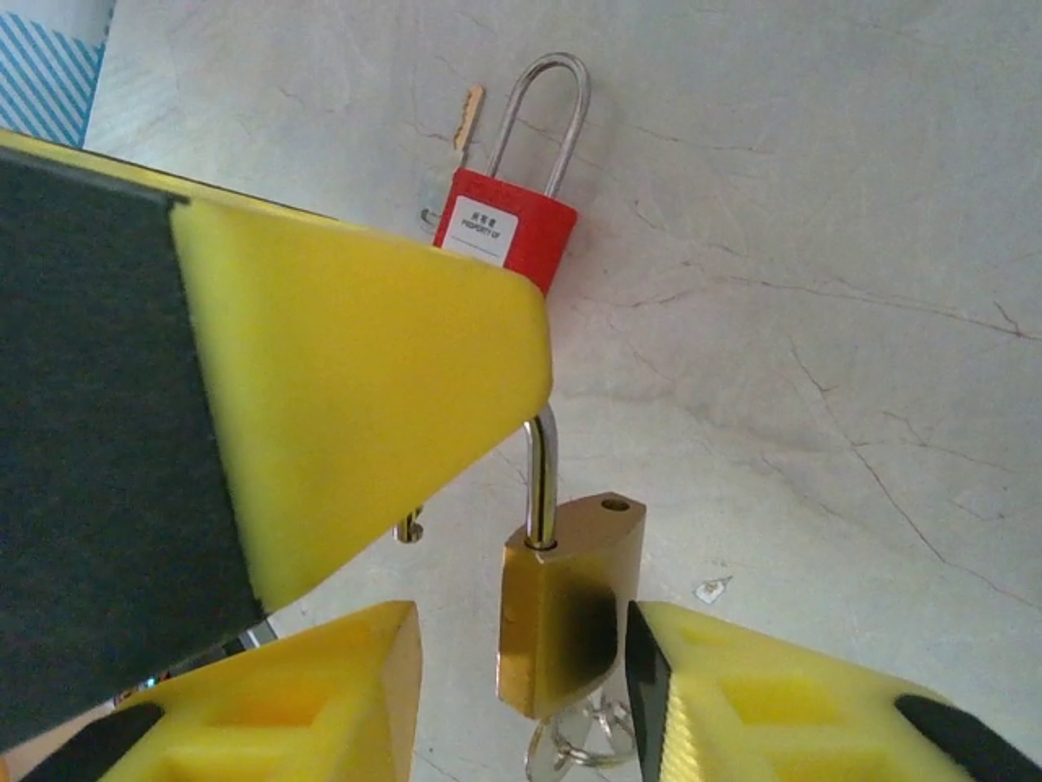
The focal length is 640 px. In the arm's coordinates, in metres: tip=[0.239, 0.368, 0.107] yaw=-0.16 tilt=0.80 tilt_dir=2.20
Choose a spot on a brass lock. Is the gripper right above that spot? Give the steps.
Brass lock: at (562, 626)
Spot straight below the gripper: (523, 634)
Offset right in the image ~ 0.008 m
Offset up in the image ~ 0.003 m
Image right, in the arm's axes = (cos(yaw), sin(yaw)) = (cos(-0.16), sin(-0.16)) = (0.987, -0.159)
Image up, in the arm's axes = (-sin(yaw), cos(yaw)) = (0.159, 0.987)
Move = offset right * image right + offset up * image up = 0.008 * (0.987, -0.159) + 0.003 * (0.159, 0.987) = (0.008, 0.002) m
Target = tip + move = (0.239, 0.368) + (0.008, 0.002) = (0.247, 0.370) m
Distance to move = sqrt(0.008**2 + 0.002**2) = 0.008 m
Lined up (within 0.02 m)? 0.008 < 0.02, so yes
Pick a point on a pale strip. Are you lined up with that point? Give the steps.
Pale strip: at (469, 114)
Spot straight below the gripper: (523, 634)
Offset right in the image ~ -0.087 m
Offset up in the image ~ 0.145 m
Image right, in the arm's axes = (cos(yaw), sin(yaw)) = (cos(-0.16), sin(-0.16)) = (0.987, -0.159)
Image up, in the arm's axes = (-sin(yaw), cos(yaw)) = (0.159, 0.987)
Move = offset right * image right + offset up * image up = -0.087 * (0.987, -0.159) + 0.145 * (0.159, 0.987) = (-0.063, 0.157) m
Target = tip + move = (0.239, 0.368) + (-0.063, 0.157) = (0.176, 0.525) m
Distance to move = sqrt((-0.063)**2 + 0.157**2) = 0.169 m
Lined up (within 0.02 m)? 0.169 >= 0.02, so no
